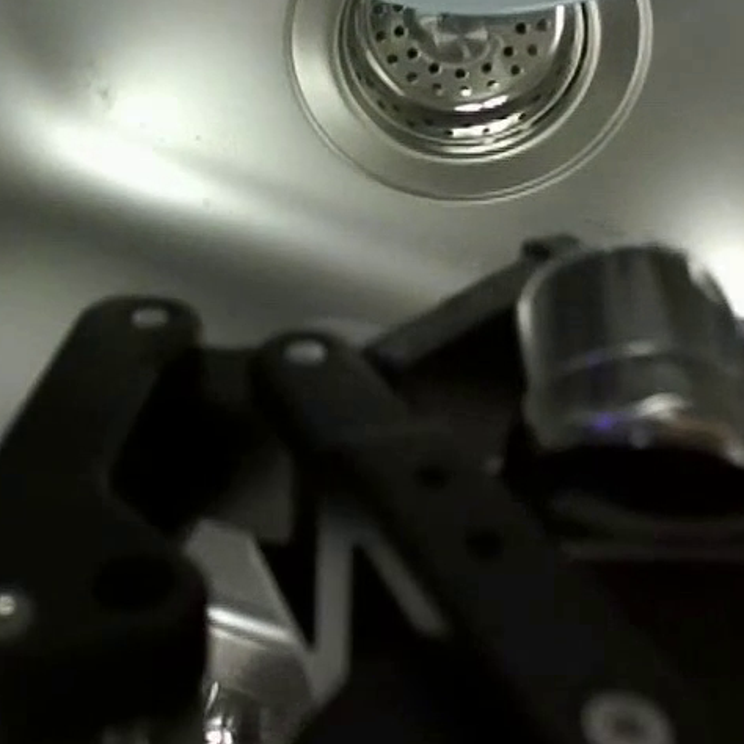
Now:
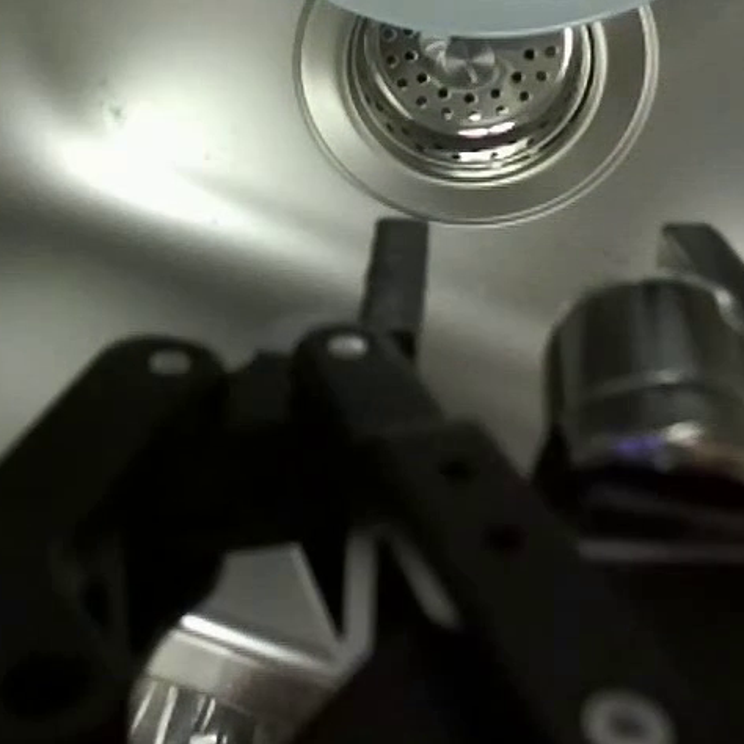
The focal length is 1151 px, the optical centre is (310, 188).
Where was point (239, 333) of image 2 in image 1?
[232, 316]
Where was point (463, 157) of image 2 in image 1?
[455, 133]
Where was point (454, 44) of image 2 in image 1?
[445, 20]
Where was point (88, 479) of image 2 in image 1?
on the gripper
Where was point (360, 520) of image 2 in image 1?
on the gripper
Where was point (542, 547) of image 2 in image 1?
on the gripper
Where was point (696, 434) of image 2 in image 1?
moved
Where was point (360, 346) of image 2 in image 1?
on the gripper
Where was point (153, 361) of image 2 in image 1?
on the gripper
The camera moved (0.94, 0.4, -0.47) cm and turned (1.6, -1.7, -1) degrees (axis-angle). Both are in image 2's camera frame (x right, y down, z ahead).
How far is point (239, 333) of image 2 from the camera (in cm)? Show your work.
In image 1: (232, 316)
Lens distortion: small
Without the rotation = (232, 316) rotated by (-1.6, 1.7, 1) degrees = (264, 347)
Disparity in x = 264 − 239 = 25 px
Pixels from centre = 264 − 310 = -46 px
Depth = (focal length × move right − pixels from centre × move ahead) ÷ disparity = (1151 × 0.94 − (-46) × (-0.47)) ÷ 25 = (1081.94 − 21.62) ÷ 25 = 1060.32 ÷ 25 = 42.4 cm
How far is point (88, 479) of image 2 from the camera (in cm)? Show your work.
In image 1: it moves with the camera, so can't triangulate
Depth by eye ≈ 10.2 cm
